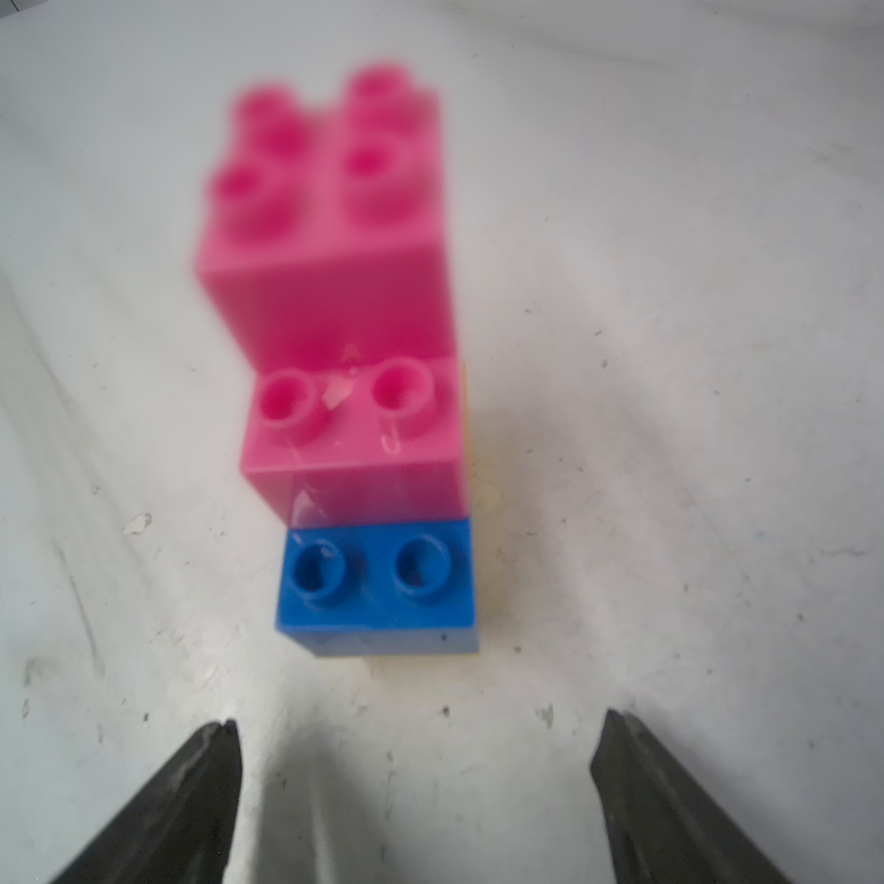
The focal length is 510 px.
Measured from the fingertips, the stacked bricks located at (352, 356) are 6.8 centimeters away.
